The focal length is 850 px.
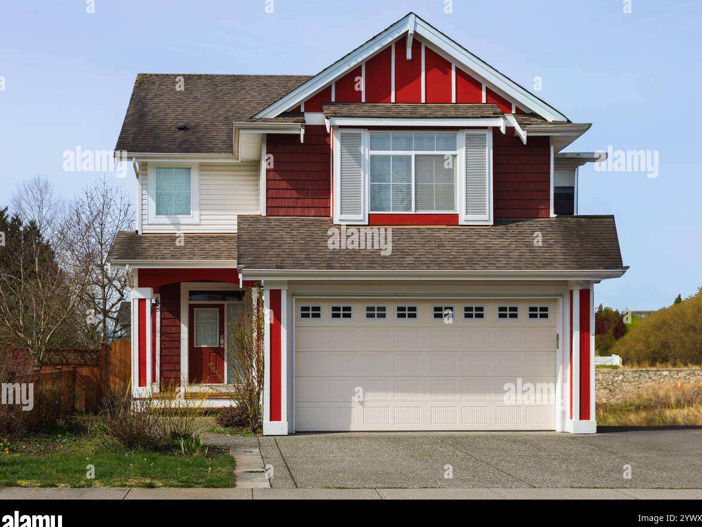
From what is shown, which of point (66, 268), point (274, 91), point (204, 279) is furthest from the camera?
point (66, 268)

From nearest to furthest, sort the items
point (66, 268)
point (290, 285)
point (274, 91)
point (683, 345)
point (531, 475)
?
point (531, 475)
point (290, 285)
point (274, 91)
point (66, 268)
point (683, 345)

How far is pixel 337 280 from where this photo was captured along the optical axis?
15.7 m

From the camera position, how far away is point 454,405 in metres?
16.0

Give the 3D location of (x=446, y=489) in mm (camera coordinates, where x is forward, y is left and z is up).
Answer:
(10476, -1184, -2796)

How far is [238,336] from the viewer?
16.4m

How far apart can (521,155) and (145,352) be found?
970 centimetres

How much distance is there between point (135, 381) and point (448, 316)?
7.90 m

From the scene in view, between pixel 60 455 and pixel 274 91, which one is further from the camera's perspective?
pixel 274 91

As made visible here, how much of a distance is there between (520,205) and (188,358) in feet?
29.4

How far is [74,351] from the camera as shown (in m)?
22.2

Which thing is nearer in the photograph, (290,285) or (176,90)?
(290,285)

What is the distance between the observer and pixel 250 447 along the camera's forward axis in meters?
13.9

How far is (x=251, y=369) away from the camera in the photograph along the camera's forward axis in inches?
634

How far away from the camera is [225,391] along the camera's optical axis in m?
18.9

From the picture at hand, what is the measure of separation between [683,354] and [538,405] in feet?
93.5

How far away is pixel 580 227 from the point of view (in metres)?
16.9

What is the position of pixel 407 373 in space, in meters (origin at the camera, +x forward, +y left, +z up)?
(16.03, -1.06, -2.08)

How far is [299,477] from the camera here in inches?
443

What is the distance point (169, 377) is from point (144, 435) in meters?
8.10

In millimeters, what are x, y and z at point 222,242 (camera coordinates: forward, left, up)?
(19706, 2993, 499)

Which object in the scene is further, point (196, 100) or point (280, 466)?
point (196, 100)

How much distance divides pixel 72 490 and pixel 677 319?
38.1 meters
